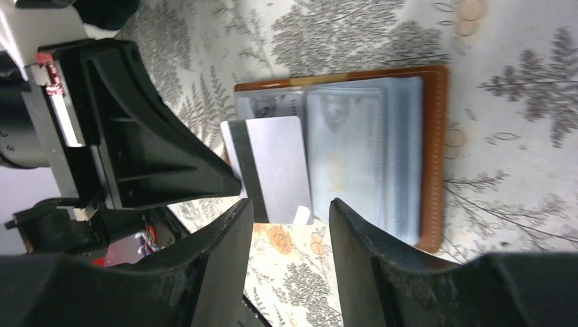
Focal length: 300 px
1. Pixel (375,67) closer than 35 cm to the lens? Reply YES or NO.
YES
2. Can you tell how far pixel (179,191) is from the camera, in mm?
208 mm from the camera.
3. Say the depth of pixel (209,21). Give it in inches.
It's roughly 9.8 in from the lens.
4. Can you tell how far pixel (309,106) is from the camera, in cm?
Looks like 19.0 cm.
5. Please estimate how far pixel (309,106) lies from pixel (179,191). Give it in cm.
Around 10.8 cm.
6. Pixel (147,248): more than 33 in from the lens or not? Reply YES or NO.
NO
